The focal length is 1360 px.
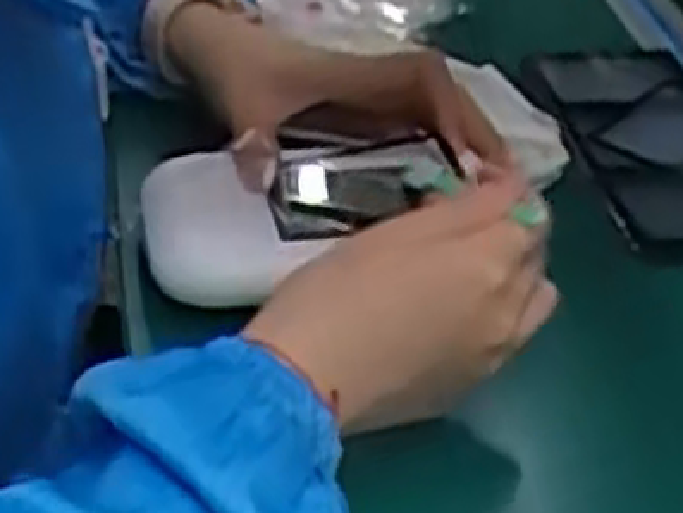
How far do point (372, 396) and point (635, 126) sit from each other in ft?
1.10

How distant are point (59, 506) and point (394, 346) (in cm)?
13.0

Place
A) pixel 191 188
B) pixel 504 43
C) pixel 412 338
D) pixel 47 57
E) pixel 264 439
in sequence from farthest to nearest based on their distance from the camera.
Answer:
pixel 504 43 → pixel 191 188 → pixel 47 57 → pixel 412 338 → pixel 264 439

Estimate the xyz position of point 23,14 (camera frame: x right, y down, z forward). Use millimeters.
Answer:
(-111, -84, 465)

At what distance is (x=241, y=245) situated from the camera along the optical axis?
0.56m

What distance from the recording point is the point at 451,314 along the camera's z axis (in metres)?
0.46

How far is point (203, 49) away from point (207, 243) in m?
0.21

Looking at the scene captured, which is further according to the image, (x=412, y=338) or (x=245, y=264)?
(x=245, y=264)

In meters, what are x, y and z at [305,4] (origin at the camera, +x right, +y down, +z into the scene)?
(-0.022, -0.151, 0.808)

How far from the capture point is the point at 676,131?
748mm

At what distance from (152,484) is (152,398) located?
2.8cm

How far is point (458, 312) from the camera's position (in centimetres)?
45.8

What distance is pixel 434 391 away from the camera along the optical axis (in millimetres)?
483

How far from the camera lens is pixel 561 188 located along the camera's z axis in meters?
0.66

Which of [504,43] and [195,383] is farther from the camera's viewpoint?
[504,43]

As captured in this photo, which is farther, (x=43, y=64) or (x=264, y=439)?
(x=43, y=64)

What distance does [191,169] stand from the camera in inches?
23.85

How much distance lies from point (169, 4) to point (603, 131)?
0.24 meters

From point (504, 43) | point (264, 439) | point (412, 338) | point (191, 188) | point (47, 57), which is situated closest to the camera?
point (264, 439)

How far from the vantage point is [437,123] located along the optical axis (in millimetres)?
630

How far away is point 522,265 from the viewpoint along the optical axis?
48.0 centimetres

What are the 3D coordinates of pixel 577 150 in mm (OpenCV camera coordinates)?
(118, -53, 691)

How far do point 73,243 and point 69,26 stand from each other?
0.10 m
